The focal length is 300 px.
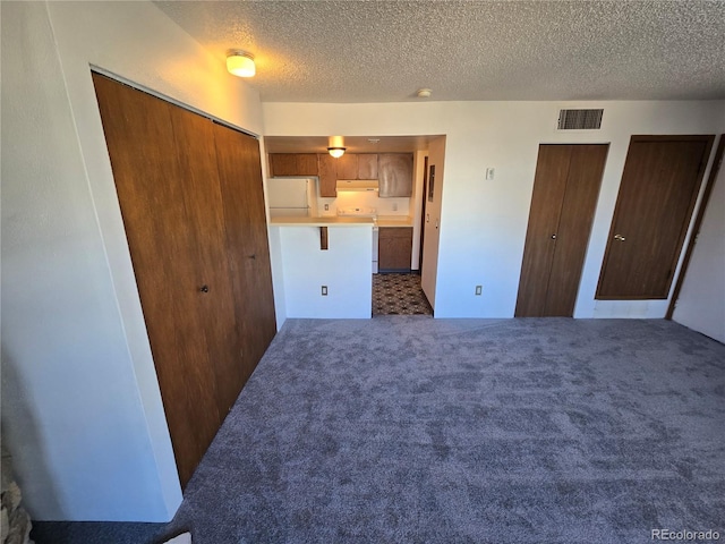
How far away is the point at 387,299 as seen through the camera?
4.23 m

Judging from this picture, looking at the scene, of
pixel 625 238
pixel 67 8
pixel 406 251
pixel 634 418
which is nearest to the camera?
pixel 67 8

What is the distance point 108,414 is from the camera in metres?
1.25

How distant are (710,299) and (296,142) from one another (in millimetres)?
4694

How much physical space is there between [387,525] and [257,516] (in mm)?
625

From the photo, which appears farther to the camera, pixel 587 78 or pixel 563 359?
pixel 563 359

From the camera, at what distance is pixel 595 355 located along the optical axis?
2.77m

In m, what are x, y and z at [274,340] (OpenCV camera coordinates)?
(-0.89, 0.70, 3.08)

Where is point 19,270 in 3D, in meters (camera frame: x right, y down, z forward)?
(-1.19, -0.01, 1.05)

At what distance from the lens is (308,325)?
341 centimetres

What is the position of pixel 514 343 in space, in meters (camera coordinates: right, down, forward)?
(1.50, 0.71, 2.98)

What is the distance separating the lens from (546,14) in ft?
4.48

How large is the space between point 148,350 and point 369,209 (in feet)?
15.4

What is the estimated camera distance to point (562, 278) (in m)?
3.43

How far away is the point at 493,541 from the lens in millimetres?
1352

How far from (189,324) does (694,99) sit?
15.0 ft

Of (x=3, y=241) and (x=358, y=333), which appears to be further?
(x=358, y=333)

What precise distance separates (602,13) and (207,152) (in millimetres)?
2094

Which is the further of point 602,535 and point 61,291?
point 602,535

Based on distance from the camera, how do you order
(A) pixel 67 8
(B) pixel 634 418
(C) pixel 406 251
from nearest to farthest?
(A) pixel 67 8
(B) pixel 634 418
(C) pixel 406 251

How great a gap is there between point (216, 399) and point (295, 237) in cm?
186

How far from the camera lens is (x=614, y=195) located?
3139 millimetres

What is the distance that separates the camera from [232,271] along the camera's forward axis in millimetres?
2164
